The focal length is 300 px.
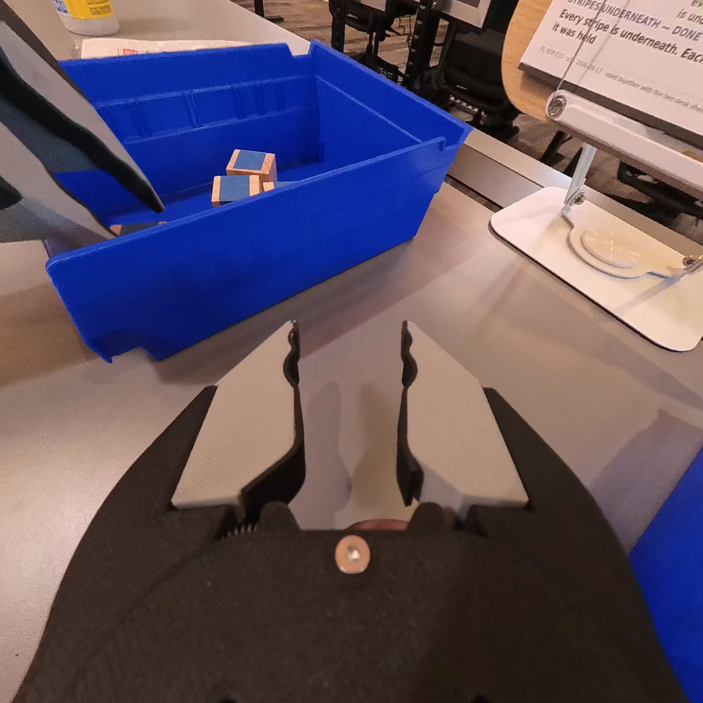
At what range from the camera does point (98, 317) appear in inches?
5.86

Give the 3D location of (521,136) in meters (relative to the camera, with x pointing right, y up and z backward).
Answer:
(1.314, 1.663, -2.289)

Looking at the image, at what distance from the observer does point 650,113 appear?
19.5 cm

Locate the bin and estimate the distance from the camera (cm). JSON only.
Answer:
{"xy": [243, 266], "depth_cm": 18.6}

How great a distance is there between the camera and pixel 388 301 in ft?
0.86

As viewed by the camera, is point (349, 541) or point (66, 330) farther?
point (66, 330)

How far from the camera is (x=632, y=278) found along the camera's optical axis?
1.016 ft

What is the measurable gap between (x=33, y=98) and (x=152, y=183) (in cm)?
14.5

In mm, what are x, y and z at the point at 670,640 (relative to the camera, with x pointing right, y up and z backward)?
(120, -108, -111)

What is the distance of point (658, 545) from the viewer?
160 millimetres

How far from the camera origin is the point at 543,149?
2227mm

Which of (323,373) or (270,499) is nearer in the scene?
(270,499)

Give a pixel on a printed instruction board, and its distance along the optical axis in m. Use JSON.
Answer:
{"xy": [628, 48], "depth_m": 0.192}

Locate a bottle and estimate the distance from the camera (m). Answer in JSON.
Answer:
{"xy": [87, 14], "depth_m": 0.493}

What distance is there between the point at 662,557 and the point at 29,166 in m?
0.36

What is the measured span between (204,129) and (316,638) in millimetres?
382

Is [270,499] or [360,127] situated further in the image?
[360,127]

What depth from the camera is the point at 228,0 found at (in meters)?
0.72

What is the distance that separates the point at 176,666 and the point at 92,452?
0.19m

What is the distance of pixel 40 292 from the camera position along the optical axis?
9.03 inches
